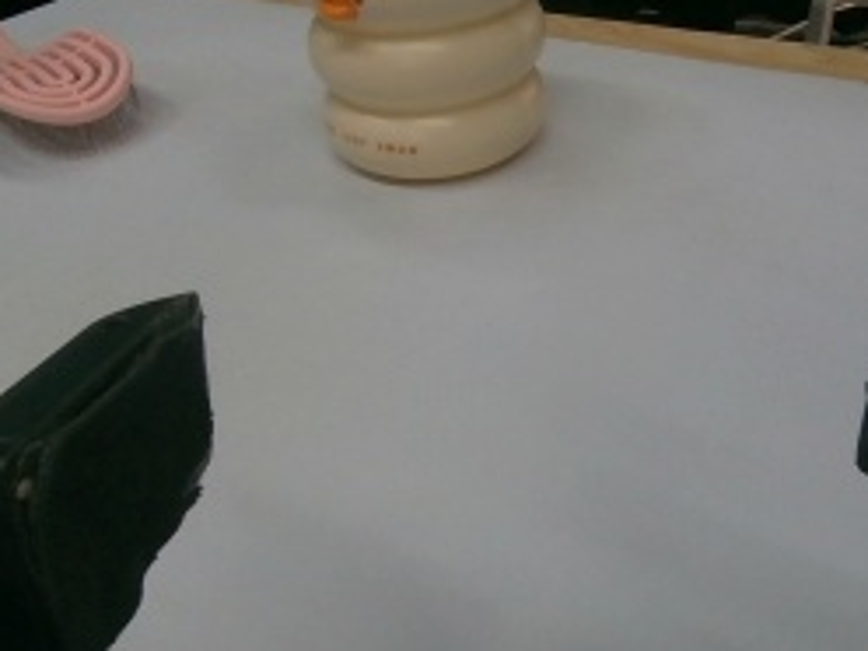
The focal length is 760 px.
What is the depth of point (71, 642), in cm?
6.3
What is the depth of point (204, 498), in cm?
20.6
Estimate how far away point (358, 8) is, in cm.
27.9
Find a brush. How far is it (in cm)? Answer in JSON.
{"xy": [54, 71], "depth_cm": 39.5}
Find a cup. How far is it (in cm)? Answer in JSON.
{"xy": [428, 33], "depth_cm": 28.7}
